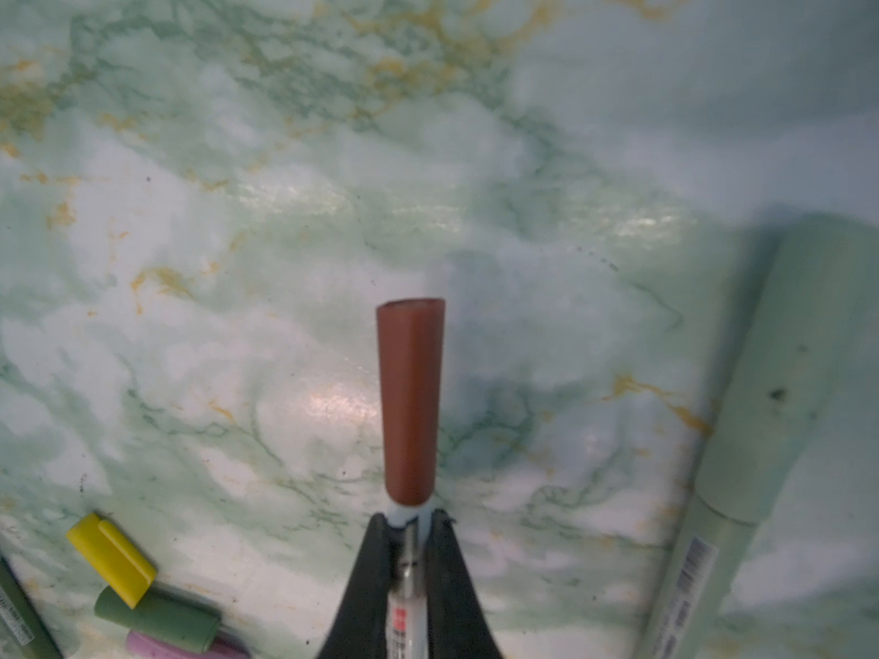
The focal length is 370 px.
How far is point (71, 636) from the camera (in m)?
0.21
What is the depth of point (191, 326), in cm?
11.2
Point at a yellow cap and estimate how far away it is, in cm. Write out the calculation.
Position in the image: (97, 539)
Edges: (80, 520), (145, 591)
Span in pixels = sqrt((145 - 80)**2 + (591 - 520)**2) = 96 px
Real span ~ 3.9 cm
Distance = focal length * real span / span in pixels = 370 * 3.9 / 96 = 15.0 cm
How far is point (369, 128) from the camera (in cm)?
8.1
